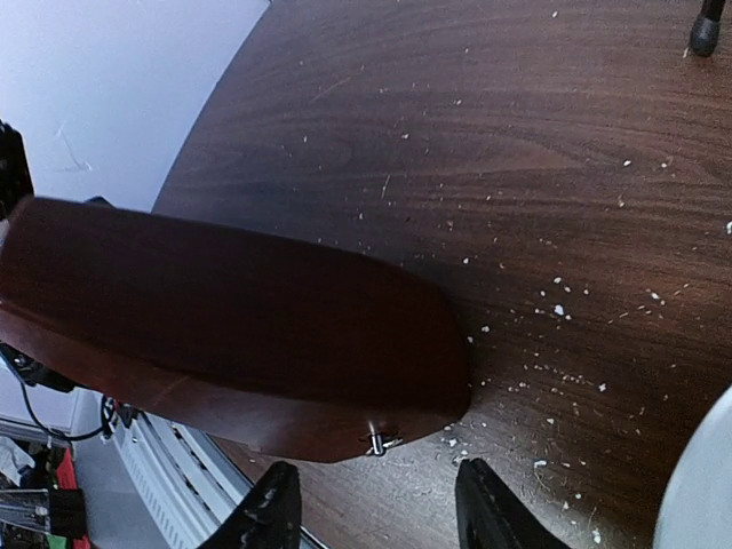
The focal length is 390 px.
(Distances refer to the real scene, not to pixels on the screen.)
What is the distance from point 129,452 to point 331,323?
1.380ft

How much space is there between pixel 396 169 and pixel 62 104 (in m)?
0.603

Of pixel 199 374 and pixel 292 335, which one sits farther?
pixel 292 335

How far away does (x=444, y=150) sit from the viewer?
0.252 m

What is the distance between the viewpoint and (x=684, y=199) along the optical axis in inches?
5.93

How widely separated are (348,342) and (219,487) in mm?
234

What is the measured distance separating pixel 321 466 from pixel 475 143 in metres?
0.232

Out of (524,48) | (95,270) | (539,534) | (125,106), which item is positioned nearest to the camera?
(539,534)

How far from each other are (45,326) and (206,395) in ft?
0.181

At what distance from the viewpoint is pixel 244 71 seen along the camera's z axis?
54.5 cm

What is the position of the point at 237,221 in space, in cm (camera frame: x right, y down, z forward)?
(-13.7, -5.2, 38.0)

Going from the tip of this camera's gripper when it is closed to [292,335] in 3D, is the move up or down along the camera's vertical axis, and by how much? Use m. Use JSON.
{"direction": "up", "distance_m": 0.033}

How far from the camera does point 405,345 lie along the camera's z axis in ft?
0.537

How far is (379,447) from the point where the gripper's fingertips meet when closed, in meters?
0.083

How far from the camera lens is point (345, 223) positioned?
0.285 m

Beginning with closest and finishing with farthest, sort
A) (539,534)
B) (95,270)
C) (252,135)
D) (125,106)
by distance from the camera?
(539,534) < (95,270) < (252,135) < (125,106)

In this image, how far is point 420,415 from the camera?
0.164 m

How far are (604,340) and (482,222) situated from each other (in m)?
0.097

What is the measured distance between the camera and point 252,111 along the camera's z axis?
0.460m

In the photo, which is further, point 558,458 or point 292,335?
point 558,458

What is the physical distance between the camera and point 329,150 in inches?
12.89

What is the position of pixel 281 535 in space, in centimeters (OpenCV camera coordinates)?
(-2.2, 6.4, 7.7)

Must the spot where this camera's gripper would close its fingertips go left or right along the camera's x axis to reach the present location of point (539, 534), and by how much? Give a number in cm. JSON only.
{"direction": "right", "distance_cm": 2.9}

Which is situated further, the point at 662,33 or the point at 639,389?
the point at 662,33

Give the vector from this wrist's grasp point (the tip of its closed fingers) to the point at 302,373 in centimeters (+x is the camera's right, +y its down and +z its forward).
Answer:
(-2.5, -2.0, 3.5)

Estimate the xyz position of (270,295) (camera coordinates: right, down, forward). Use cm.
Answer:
(-3.4, 0.8, 13.0)

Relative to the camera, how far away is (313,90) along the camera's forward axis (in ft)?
1.260
